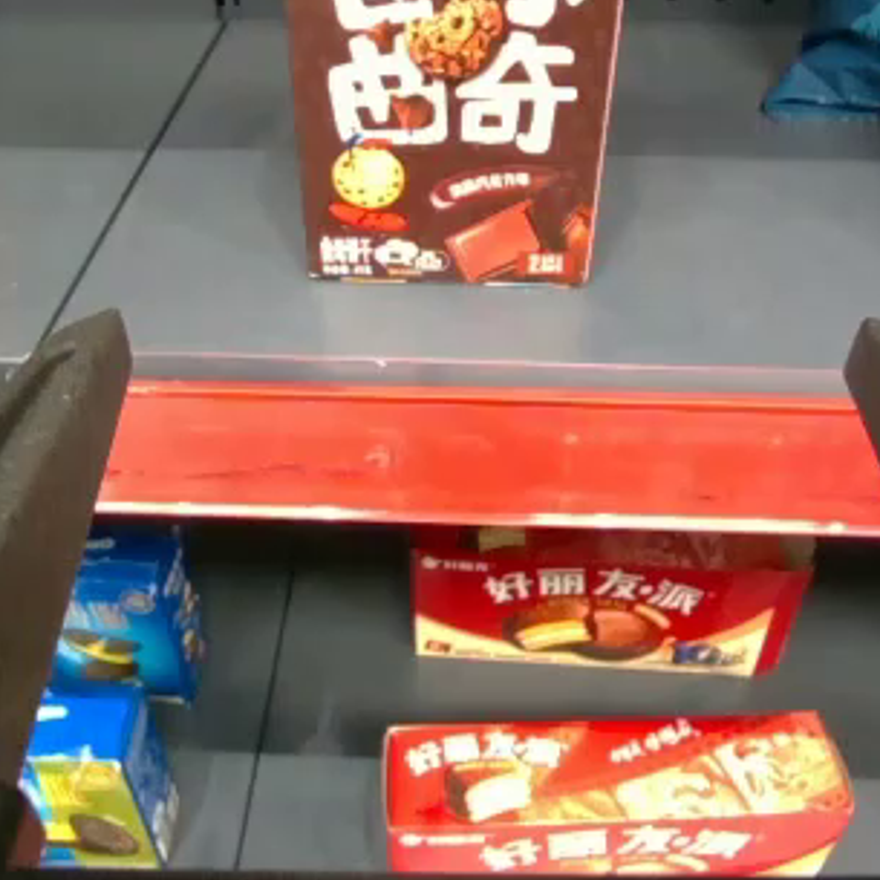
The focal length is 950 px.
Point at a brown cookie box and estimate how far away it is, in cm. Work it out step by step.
Pixel: (457, 59)
Edge pixels: (292, 70), (610, 70)
Size in pixels = 610 - 292 = 318 px
Actual size ~ 8.8 cm
Depth = focal length * actual size / size in pixels = 950 * 8.8 / 318 = 26.3 cm
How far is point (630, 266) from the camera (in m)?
0.32
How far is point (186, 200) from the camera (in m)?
0.35
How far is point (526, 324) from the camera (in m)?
0.29
